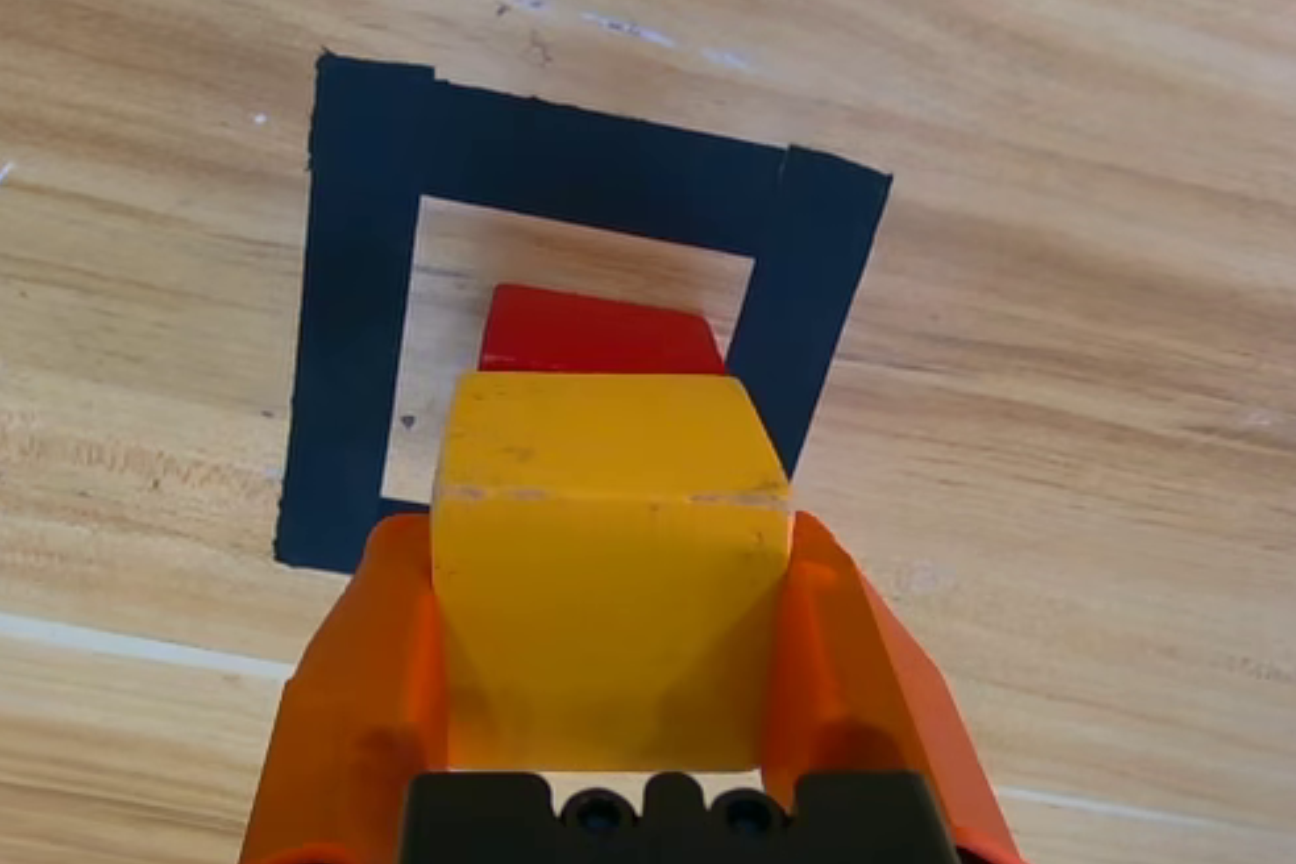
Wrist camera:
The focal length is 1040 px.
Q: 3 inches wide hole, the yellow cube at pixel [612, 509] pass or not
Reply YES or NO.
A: YES
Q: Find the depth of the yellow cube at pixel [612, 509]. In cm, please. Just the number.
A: 12.0
